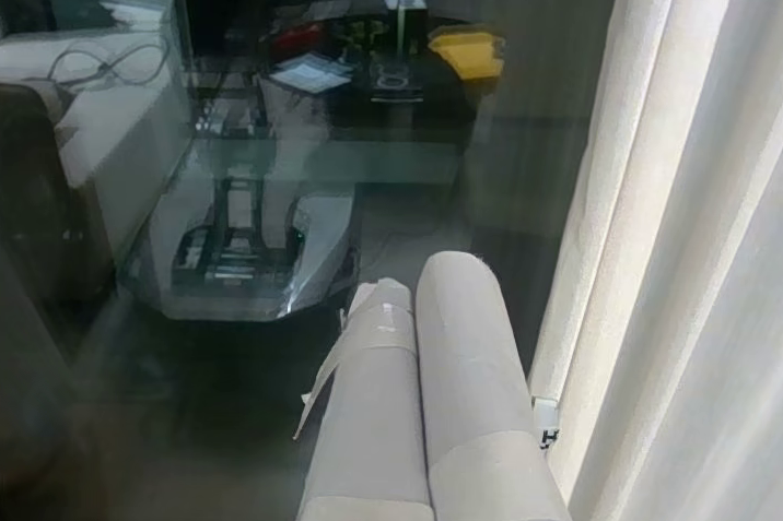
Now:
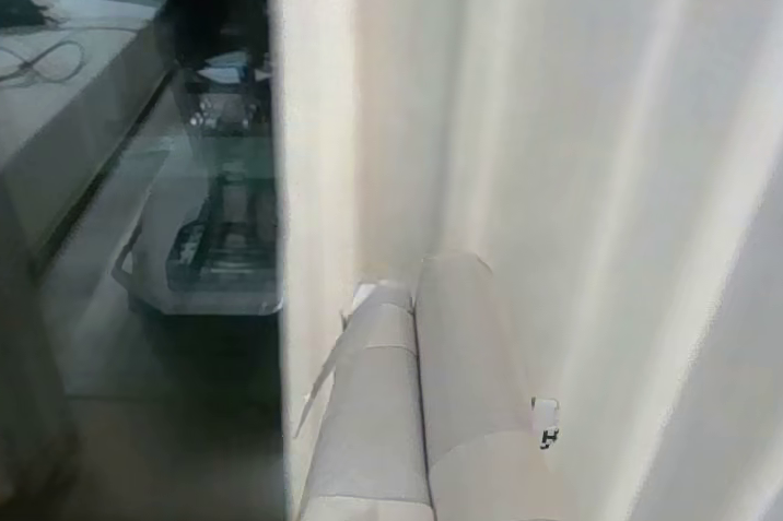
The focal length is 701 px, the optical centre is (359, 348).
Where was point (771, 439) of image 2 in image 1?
out of view
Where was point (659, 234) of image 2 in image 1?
out of view
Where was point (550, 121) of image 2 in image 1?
out of view
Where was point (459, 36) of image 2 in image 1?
out of view
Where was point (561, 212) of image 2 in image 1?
out of view
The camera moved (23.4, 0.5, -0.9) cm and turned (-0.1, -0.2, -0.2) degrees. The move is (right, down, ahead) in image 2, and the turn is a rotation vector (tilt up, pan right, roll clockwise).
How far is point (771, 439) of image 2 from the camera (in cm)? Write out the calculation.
Same point in image 1: out of view, so can't triangulate
Estimated depth ≈ 76.0 cm
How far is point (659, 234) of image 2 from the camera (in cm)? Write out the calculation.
Same point in image 1: out of view, so can't triangulate
Estimated depth ≈ 61.1 cm
